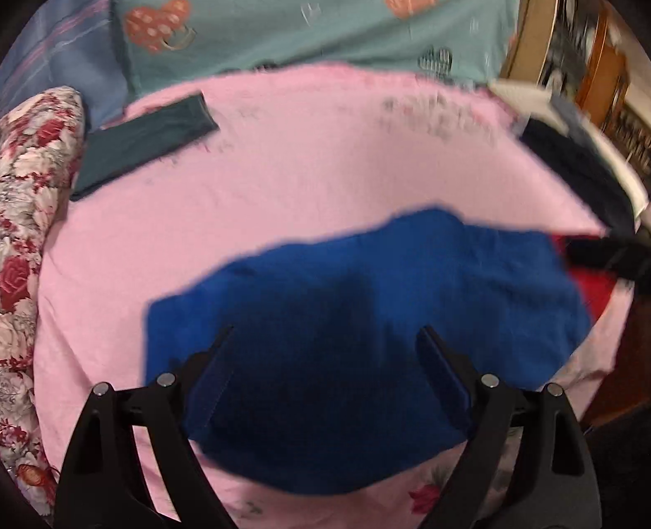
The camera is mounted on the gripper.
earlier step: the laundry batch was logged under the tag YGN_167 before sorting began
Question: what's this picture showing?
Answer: a robot gripper's view of a pink sheet with a blue cloth and some other fabrics laid out on and around it.

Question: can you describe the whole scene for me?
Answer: a black two-fingered gripper is over a pink sheet with a big piece of blue cloth spread on it. a folded dark green cloth sits toward the upper left, and there are dark and red fabrics over on the right. a red and white floral fabric runs down the left side, with a teal printed one along the top.

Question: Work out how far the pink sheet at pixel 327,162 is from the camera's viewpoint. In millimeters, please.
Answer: 299 millimetres

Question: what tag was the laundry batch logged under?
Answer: YGN_167

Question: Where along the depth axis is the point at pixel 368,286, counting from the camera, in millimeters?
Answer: 181 millimetres

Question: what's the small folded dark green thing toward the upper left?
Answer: a folded piece of cloth

